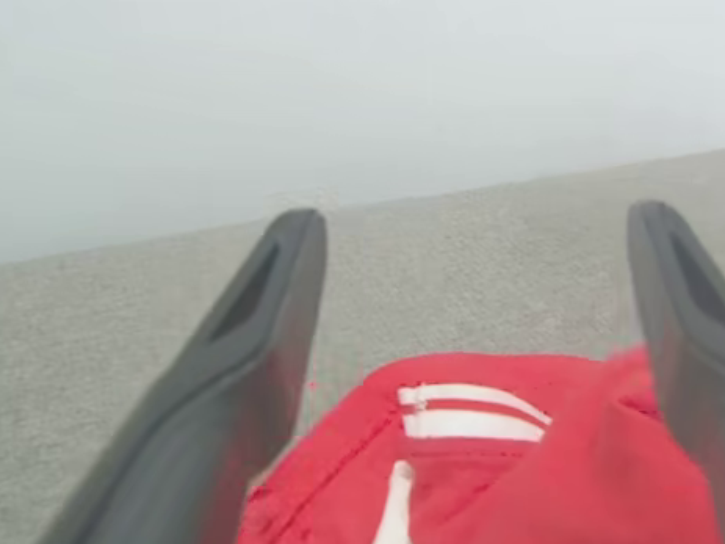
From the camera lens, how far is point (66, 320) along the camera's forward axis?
37.0cm

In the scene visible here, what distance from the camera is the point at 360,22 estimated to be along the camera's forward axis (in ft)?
1.865

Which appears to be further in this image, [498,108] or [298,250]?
[498,108]

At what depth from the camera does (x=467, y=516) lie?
0.229 metres

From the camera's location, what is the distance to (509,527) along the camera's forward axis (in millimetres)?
191

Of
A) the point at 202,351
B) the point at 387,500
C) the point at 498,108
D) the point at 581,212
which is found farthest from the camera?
the point at 498,108

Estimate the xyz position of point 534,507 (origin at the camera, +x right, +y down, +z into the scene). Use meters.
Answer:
(0.041, 0.056, 0.187)

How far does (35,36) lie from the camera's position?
505 mm

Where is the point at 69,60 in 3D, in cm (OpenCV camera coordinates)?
(-18.6, -13.7, 52.0)

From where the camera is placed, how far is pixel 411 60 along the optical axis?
597 millimetres

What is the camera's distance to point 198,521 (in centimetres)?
7.5

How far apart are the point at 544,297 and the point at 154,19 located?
1.056 feet

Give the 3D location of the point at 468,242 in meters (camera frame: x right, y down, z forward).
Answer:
(0.059, -0.017, 0.429)

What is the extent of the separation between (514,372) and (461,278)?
0.097 m

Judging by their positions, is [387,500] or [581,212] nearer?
[387,500]

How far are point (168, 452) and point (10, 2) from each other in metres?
0.491

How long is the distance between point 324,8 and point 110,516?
0.526m

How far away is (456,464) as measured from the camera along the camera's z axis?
0.839 feet

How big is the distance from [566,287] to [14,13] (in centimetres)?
37.1

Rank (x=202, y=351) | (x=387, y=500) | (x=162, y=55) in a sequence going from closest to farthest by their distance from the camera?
(x=202, y=351), (x=387, y=500), (x=162, y=55)

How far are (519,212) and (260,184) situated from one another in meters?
0.227

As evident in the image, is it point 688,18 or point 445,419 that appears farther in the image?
point 688,18

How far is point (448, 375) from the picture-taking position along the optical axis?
30.1 cm
